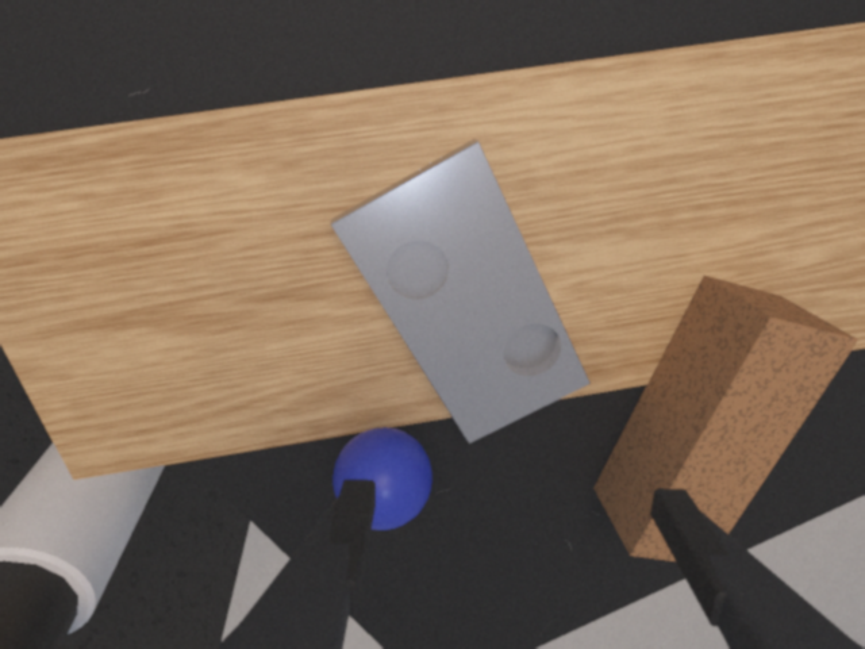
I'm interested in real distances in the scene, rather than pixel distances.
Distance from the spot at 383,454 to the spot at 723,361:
20.0 cm
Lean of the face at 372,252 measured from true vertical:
90 degrees
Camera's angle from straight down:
27 degrees
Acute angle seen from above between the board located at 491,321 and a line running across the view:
62 degrees
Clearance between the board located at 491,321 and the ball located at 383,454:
2.6 cm
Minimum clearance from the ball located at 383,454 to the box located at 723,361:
13.3 cm
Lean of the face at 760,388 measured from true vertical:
90 degrees
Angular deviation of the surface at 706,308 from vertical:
0 degrees
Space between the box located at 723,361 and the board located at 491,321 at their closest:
4.6 cm
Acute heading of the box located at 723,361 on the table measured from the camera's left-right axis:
74 degrees
